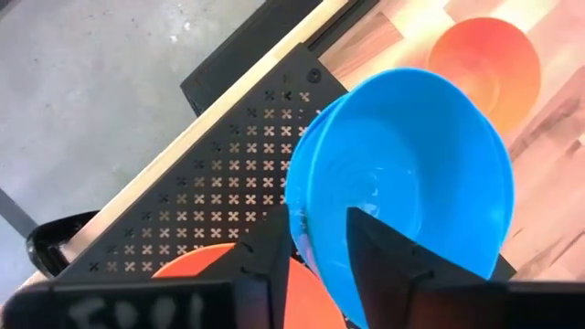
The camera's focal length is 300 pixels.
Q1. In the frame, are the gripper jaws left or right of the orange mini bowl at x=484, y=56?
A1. left

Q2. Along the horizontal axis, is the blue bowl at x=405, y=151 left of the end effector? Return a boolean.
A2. false

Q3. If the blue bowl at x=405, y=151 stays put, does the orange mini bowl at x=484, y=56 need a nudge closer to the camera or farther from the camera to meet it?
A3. closer

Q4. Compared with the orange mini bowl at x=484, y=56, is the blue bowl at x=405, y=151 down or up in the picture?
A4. down

